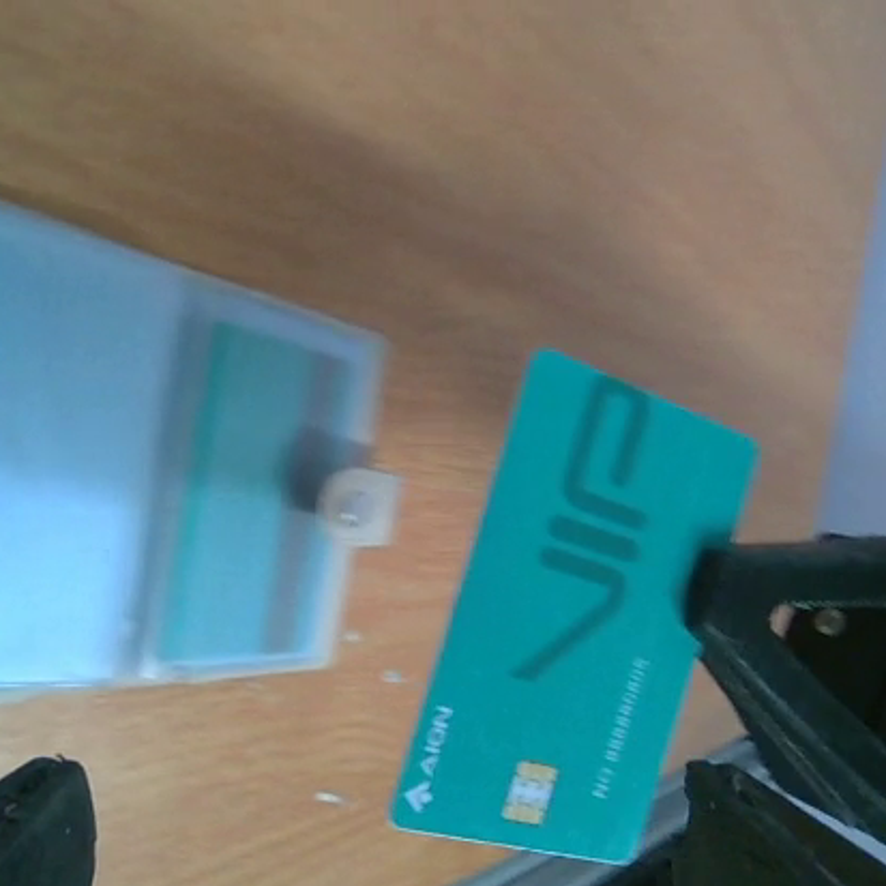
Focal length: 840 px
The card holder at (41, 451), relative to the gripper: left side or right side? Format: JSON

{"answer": "left"}

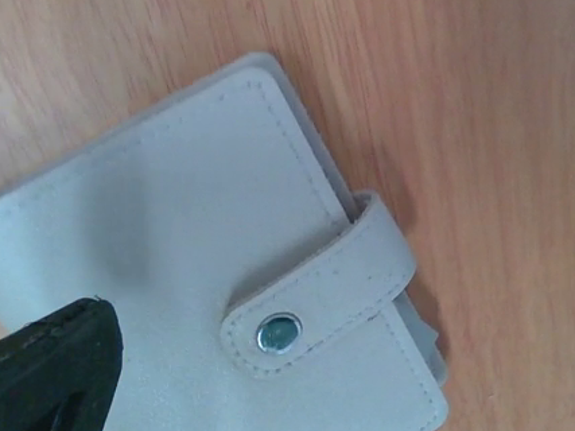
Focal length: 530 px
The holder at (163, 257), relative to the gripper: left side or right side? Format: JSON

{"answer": "left"}

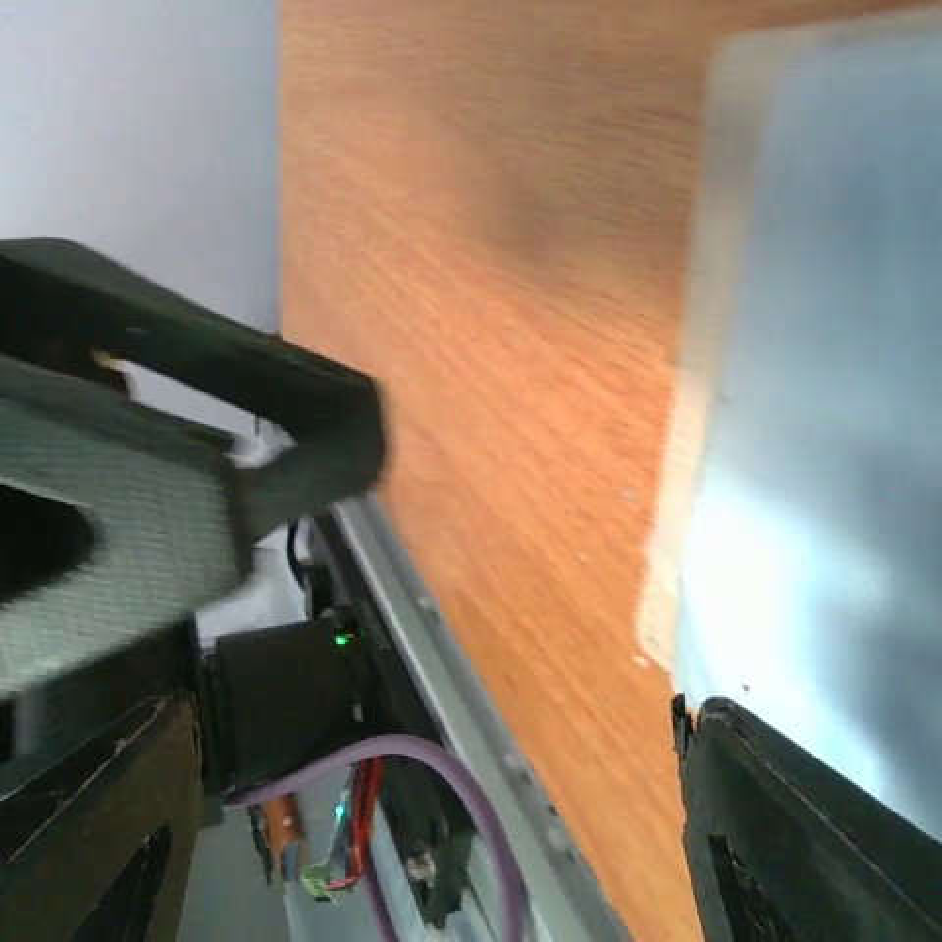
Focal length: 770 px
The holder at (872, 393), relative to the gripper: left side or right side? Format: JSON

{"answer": "right"}

